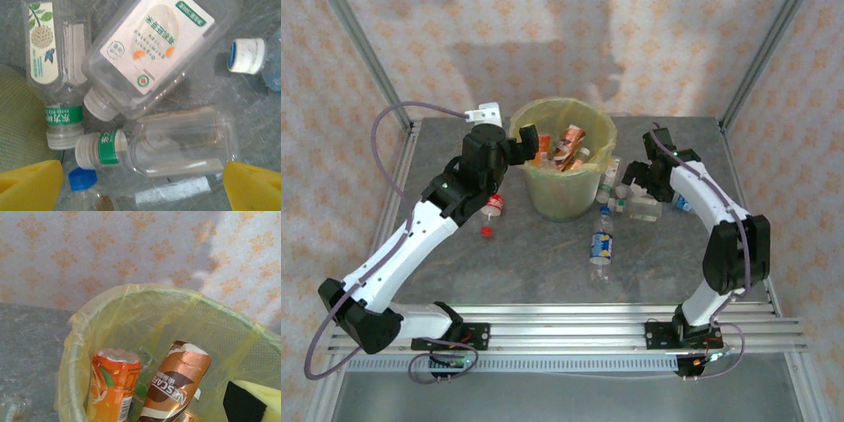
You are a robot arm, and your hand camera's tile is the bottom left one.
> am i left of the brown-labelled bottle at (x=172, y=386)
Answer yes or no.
yes
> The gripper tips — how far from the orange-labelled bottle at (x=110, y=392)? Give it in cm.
19.9 centimeters
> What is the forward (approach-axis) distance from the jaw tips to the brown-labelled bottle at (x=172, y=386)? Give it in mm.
151 millimeters
